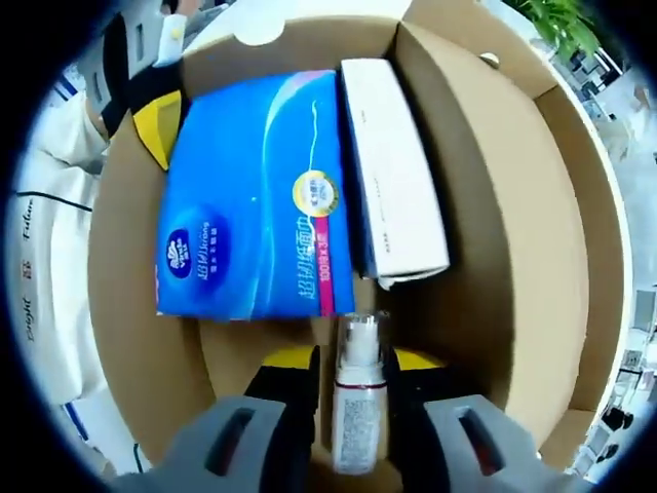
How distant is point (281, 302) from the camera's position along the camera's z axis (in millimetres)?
73

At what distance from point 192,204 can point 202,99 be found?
0.253 feet

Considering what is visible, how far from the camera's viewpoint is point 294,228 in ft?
0.25

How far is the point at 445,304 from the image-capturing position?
0.271 ft

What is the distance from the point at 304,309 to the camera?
7.4 centimetres

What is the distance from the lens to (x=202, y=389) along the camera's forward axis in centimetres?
10.3

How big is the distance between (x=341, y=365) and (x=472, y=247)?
80mm

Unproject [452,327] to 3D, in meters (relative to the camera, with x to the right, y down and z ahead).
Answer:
(0.043, 0.031, 0.077)

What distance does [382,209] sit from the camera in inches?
2.91

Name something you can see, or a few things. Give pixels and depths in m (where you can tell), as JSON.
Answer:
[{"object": "tissue pack", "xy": [252, 195], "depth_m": 0.077}, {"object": "carton", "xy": [395, 175], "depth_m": 0.076}, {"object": "shoe box", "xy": [133, 339]}]

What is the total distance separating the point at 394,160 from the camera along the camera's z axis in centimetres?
7.7

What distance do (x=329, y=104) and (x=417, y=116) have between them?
44mm

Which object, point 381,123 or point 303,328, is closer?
point 381,123

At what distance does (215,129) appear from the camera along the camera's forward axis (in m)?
0.08

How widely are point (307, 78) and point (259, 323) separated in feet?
0.49

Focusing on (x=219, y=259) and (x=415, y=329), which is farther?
(x=415, y=329)

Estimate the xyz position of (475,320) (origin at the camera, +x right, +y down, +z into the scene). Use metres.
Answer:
(0.045, 0.024, 0.063)
